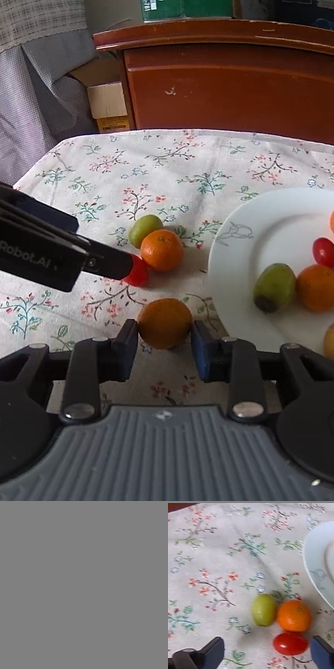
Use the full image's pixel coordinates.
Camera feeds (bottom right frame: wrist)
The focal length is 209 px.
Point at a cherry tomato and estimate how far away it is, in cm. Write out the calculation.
Pixel: (290, 643)
Opposite edges: (290, 631), (290, 655)
Span in the image = 655 − 631 = 24 px
Actual span ≈ 2.1 cm
Depth = focal length × actual span ÷ span in the image = 209 × 2.1 ÷ 24 = 18.3 cm
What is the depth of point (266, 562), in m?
0.248
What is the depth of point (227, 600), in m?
0.209
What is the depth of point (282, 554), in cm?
25.9
